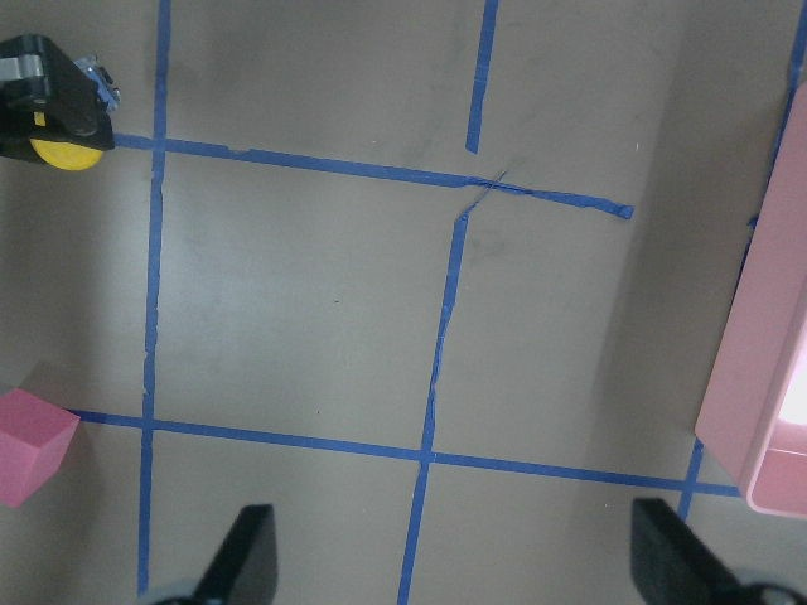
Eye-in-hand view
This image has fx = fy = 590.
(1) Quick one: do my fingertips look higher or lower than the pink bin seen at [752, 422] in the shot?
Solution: In the shot, the fingertips appear lower than the pink bin seen at [752, 422].
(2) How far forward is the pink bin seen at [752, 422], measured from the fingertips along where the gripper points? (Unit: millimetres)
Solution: Approximately 262 mm.
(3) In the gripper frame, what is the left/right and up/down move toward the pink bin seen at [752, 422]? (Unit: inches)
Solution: Move 9.4 in to the right and 2.3 in down.
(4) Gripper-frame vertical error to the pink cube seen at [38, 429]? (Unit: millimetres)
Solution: Go 81 mm down.
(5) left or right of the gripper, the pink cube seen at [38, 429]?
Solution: From what I can see, left.
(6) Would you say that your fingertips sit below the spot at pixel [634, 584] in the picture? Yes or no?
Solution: No.
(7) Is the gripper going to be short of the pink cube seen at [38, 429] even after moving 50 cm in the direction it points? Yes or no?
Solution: No
